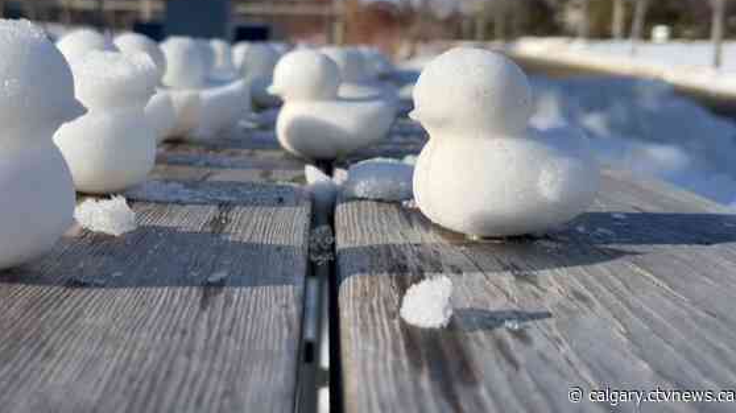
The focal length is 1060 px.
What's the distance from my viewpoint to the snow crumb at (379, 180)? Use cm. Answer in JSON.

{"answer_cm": 46.0}

